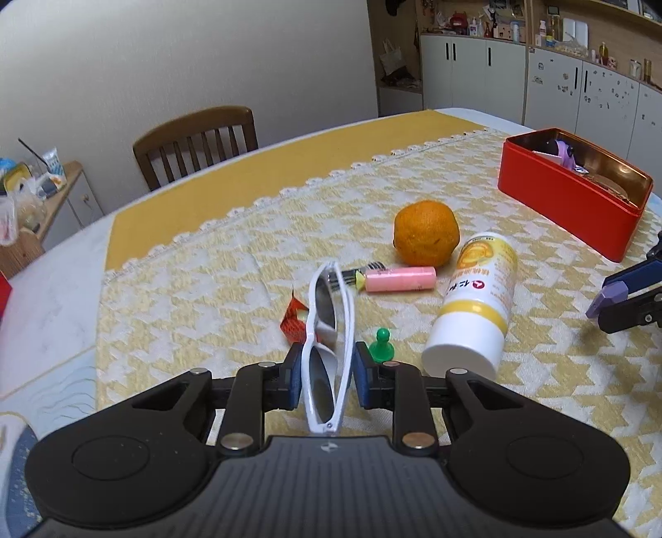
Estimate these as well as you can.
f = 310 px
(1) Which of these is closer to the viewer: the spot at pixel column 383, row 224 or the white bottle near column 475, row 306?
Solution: the white bottle near column 475, row 306
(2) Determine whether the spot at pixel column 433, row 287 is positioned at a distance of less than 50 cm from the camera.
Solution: yes
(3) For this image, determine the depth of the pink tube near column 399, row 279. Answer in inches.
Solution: 8.8 in
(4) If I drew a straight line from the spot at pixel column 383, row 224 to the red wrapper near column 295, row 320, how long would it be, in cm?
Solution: 14.3 cm
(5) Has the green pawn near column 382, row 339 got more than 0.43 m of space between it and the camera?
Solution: no
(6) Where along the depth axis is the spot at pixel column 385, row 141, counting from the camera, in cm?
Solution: 46.6 cm
